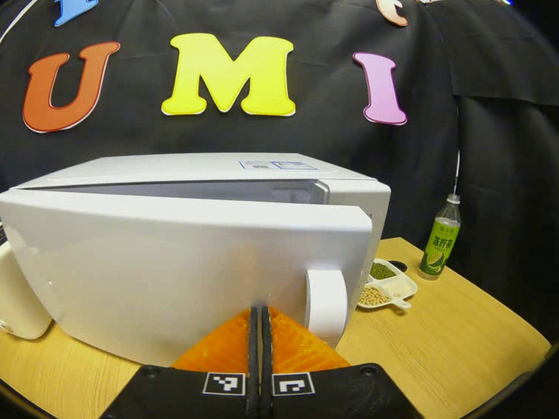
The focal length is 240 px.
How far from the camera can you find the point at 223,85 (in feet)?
1.603

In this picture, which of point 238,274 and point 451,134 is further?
point 451,134

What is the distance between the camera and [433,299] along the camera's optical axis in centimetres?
35.4

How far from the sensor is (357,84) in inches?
22.57

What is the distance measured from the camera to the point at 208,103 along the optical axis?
1.608 feet

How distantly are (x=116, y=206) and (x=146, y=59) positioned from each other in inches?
21.67

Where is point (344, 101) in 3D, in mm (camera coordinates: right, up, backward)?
(186, 338, -580)

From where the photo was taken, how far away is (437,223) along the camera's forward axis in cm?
39.1

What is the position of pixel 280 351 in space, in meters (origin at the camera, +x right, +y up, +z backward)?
(0.001, -0.072, -0.089)

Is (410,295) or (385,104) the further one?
(385,104)

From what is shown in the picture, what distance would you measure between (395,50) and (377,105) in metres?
0.294

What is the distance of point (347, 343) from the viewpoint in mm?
273

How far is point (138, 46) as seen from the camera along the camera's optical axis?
375 mm

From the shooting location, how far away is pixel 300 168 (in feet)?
0.813

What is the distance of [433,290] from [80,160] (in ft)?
2.757

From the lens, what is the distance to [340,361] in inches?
3.07

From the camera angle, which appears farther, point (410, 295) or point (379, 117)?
point (379, 117)

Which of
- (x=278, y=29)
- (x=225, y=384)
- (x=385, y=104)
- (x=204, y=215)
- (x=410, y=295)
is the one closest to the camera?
(x=225, y=384)

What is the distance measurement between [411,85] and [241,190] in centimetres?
79.2

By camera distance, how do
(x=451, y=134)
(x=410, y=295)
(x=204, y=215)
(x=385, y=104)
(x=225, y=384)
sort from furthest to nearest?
(x=451, y=134)
(x=385, y=104)
(x=410, y=295)
(x=204, y=215)
(x=225, y=384)

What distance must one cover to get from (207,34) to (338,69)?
1.241 feet

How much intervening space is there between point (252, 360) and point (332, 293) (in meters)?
0.060

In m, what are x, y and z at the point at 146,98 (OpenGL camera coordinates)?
(-0.309, 0.297, -0.433)
